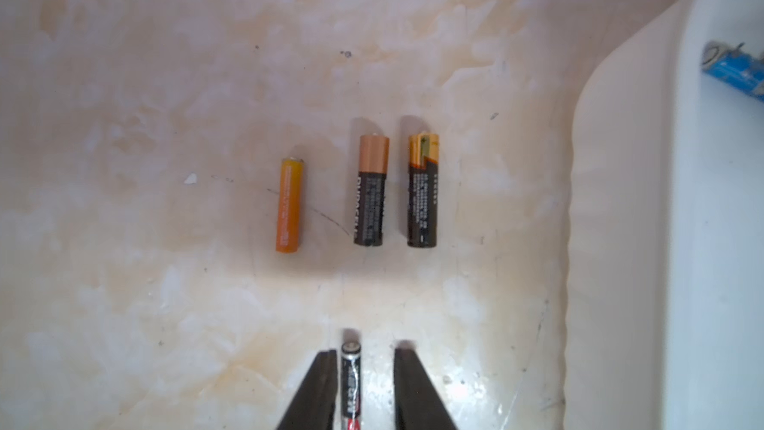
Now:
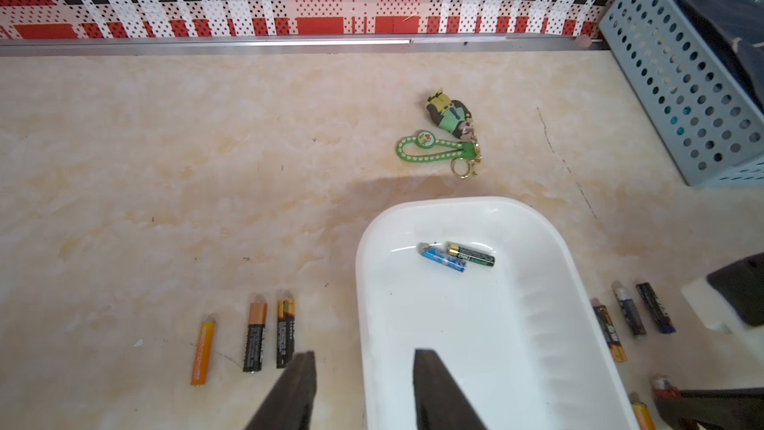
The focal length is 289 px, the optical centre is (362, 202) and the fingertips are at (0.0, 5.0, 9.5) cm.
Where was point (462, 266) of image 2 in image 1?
out of view
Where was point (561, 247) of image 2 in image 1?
out of view
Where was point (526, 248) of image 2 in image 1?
out of view
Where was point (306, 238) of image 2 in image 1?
[458, 20]
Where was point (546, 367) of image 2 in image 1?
out of view
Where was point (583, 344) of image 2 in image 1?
out of view
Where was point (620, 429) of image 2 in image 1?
out of view
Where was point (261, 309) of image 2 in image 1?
[380, 148]
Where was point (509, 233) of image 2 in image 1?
out of view
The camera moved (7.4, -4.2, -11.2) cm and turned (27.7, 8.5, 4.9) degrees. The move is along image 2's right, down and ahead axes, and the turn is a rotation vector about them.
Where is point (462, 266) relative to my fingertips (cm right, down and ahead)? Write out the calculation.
Same point in image 1: out of view, so can't triangulate
Depth ~ 26.9 cm
Right of the camera ~ 9.3 cm
Down from the camera ~ 5.6 cm
Offset = (right, down, depth) - fingertips = (9.3, 5.6, 26.9) - (0.0, 5.0, 9.5) = (9.3, 0.6, 17.4) cm
Would the fingertips close on that exact spot? no
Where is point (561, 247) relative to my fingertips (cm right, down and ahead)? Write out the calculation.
Same point in image 1: out of view, so can't triangulate
Depth ~ 22.3 cm
Right of the camera ~ 15.4 cm
Down from the camera ~ 3.3 cm
Offset = (right, down, depth) - fingertips = (15.4, 3.3, 22.3) - (0.0, 5.0, 9.5) = (15.4, -1.7, 12.8) cm
Would the fingertips close on that exact spot? no
